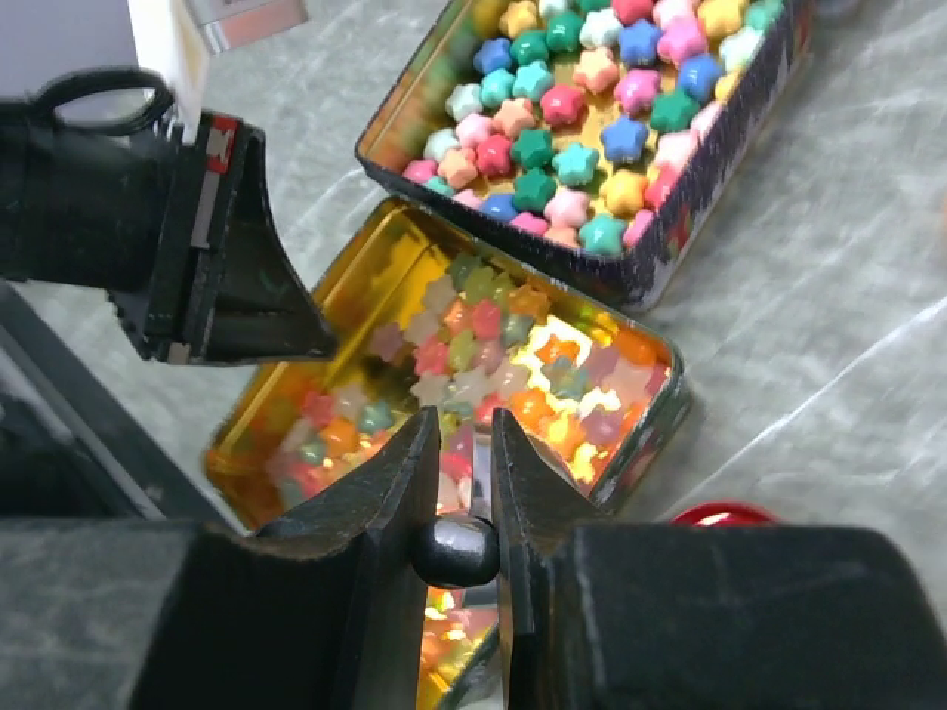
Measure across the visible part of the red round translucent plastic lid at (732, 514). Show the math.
Physical size ≈ 3.3 cm
Opposite edges: (679, 514), (771, 514)
Size in the image = 771 − 679 = 92 px
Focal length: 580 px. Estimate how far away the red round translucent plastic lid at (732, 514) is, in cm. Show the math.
Distance = focal length × physical size ÷ size in the image = 580 × 3.3 ÷ 92 = 20.8 cm
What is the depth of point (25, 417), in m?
0.44
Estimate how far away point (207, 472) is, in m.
0.28
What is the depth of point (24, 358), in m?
0.48
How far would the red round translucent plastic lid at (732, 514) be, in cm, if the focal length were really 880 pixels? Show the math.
Distance = focal length × physical size ÷ size in the image = 880 × 3.3 ÷ 92 = 31.6 cm
